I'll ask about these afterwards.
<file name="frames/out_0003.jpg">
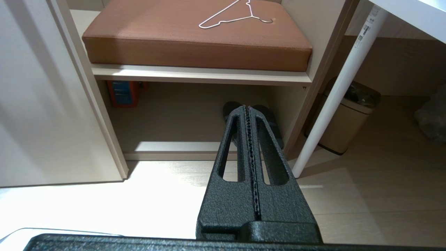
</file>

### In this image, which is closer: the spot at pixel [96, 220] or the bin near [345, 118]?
The spot at pixel [96, 220], I think.

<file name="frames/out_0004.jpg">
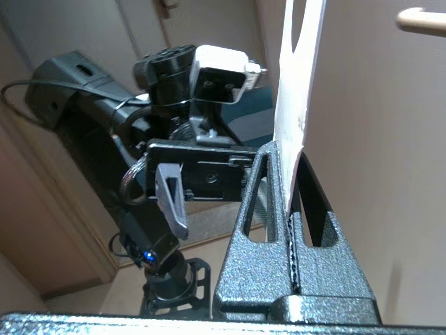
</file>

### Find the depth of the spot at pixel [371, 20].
The spot at pixel [371, 20] sits about 42.1 cm away.

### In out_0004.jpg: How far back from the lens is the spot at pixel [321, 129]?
Close to 74.7 cm.

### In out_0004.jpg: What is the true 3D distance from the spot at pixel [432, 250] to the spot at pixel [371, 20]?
I get 37.3 cm.

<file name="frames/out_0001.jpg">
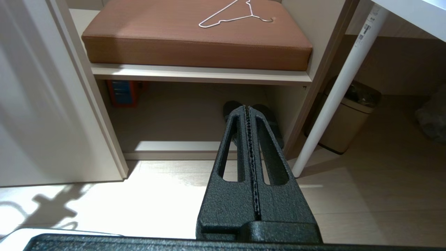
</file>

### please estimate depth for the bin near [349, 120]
The bin near [349, 120] sits about 94.7 cm away.

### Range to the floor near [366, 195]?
The floor near [366, 195] sits about 92.8 cm away.

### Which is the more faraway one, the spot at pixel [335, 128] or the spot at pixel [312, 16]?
Farther: the spot at pixel [335, 128]

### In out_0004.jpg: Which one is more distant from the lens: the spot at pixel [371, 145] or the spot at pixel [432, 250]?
I'd go with the spot at pixel [371, 145].

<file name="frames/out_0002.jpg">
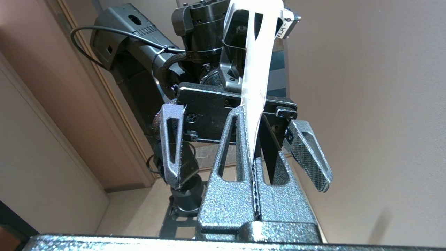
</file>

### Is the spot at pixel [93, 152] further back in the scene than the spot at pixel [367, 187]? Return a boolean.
True

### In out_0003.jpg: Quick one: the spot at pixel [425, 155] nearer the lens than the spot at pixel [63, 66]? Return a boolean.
False

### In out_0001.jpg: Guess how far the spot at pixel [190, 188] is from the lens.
Estimated at 88.5 cm.

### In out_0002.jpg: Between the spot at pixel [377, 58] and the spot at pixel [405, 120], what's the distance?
approx 12.7 cm

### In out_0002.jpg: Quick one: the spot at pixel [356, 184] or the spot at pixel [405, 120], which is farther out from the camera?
The spot at pixel [356, 184] is farther.

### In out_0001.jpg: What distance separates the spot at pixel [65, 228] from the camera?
That's 74.0 cm.

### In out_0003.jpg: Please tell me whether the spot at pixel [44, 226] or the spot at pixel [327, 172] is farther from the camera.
The spot at pixel [327, 172] is the farther one.

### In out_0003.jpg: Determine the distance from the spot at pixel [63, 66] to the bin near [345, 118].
Approximately 100.2 cm.

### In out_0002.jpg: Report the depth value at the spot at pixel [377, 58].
The camera is 42.5 cm from the spot at pixel [377, 58].

